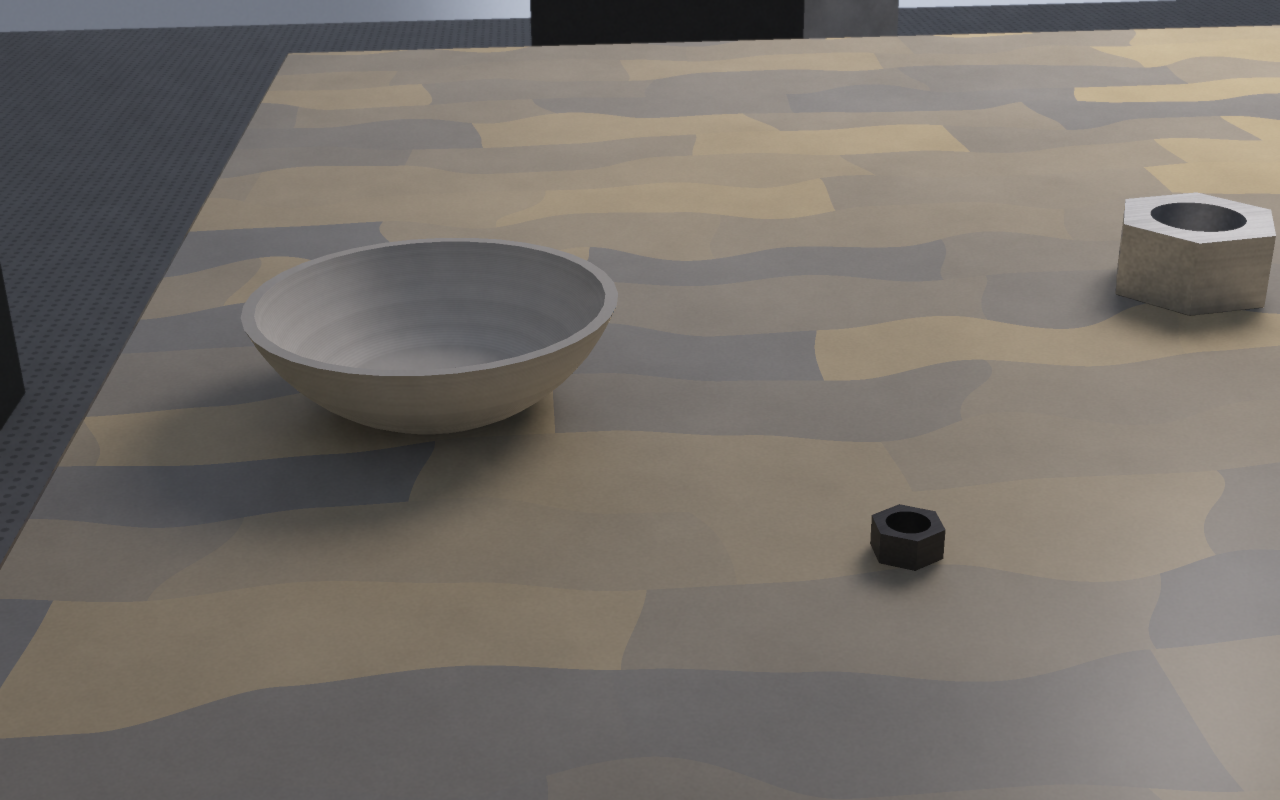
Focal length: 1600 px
Between the spot at pixel x=183, y=496 and the nut at x=1195, y=257, the one that comes first in depth is the spot at pixel x=183, y=496.
Seen from the camera, the bowl at x=431, y=328 lies at a depth of 41 cm.
Looking at the spot at pixel x=165, y=792 and the spot at pixel x=448, y=426, what sits nearer the lens is the spot at pixel x=165, y=792.
